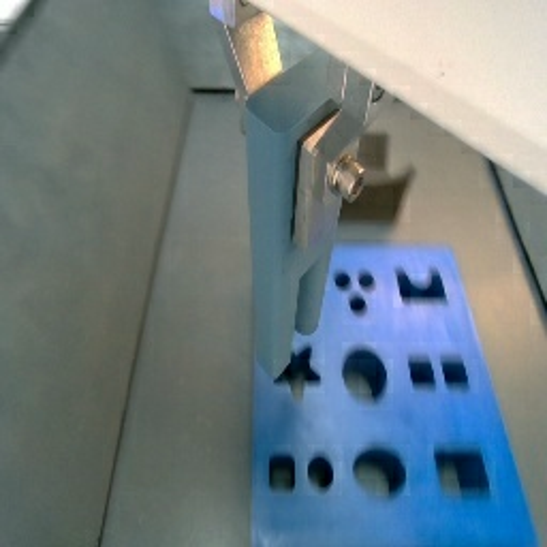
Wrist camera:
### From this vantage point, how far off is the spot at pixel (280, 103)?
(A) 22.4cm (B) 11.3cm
B

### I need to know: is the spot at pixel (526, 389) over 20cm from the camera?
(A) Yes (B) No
A

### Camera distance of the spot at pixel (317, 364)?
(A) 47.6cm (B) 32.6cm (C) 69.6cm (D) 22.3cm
B

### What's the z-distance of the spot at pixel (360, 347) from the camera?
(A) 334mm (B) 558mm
A

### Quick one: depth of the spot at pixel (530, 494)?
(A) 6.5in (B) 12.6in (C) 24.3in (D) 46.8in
B

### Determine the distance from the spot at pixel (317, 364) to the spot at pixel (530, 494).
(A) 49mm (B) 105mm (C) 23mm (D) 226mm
D

